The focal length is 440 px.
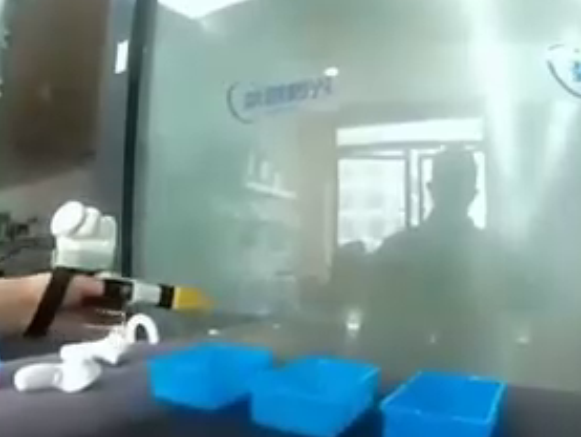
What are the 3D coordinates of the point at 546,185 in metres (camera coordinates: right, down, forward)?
(0.417, -0.068, 0.638)

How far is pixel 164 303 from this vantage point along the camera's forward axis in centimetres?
48.8

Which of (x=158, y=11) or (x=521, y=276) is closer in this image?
(x=521, y=276)

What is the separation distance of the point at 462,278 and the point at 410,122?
0.910 ft

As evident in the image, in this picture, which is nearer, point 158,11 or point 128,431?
point 128,431

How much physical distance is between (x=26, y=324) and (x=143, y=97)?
0.803m

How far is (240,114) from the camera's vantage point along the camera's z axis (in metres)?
0.921

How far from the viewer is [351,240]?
0.792 m

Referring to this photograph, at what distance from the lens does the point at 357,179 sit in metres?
0.793

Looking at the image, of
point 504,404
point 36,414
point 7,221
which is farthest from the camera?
point 7,221

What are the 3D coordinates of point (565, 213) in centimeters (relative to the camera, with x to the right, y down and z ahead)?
(44.5, -2.7, 62.1)

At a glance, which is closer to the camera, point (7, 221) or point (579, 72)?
point (579, 72)

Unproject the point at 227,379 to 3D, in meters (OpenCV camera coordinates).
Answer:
(-0.079, 0.206, 0.540)

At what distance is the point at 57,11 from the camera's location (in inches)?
55.14

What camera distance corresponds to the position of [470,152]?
700 mm

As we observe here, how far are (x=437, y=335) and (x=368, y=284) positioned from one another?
151 millimetres

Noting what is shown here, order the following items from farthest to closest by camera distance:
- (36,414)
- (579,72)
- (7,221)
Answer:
(7,221)
(579,72)
(36,414)

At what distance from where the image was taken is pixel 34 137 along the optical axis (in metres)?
1.418

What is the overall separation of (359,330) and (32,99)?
1.433 metres

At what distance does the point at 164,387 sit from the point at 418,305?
0.434 metres

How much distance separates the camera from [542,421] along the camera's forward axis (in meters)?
0.466

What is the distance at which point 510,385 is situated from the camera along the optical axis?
0.629 metres

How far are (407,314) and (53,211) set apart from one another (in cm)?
118.3
